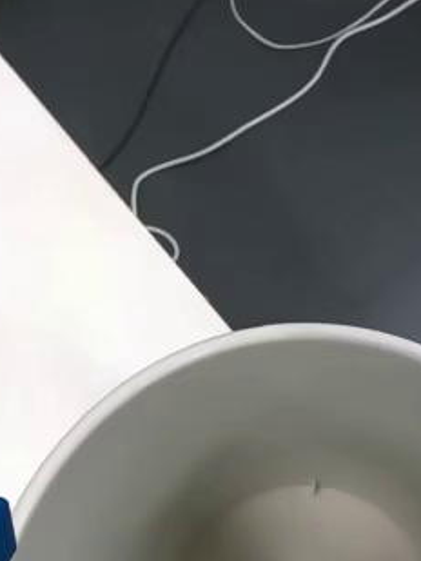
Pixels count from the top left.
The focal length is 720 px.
Measure pixel (367, 314) to the gray bin seen at (127, 534), straight line. In meters, please. roughly 0.96m
I'm trying to tell which is farther from the camera, pixel (352, 244) or the gray bin seen at (127, 534). pixel (352, 244)
Quick one: depth of pixel (392, 60), in meters? roughly 1.47m
I'd like to know the distance between pixel (416, 440) and pixel (392, 320). In meters, please. roughly 0.94m
